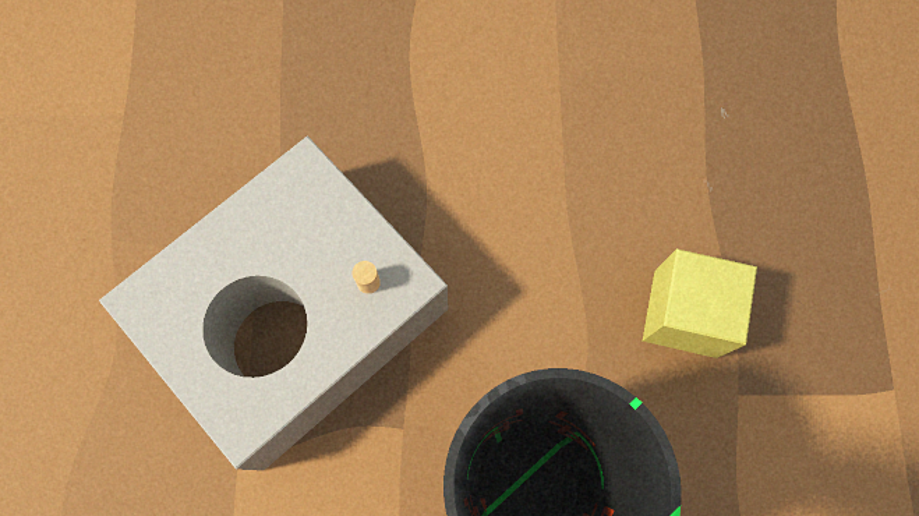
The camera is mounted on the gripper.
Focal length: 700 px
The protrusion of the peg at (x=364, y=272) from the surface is 0.4 inches.
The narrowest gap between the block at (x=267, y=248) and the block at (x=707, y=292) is 2.7 inches.
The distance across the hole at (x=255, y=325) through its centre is 1.2 inches.
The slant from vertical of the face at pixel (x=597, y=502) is 11 degrees.
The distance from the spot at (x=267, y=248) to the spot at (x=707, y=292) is 5.4 inches.
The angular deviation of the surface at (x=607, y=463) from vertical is 9 degrees.
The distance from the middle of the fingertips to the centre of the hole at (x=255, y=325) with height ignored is 3.5 inches.
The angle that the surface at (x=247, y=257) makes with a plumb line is 90 degrees.
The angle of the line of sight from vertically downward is 18 degrees.
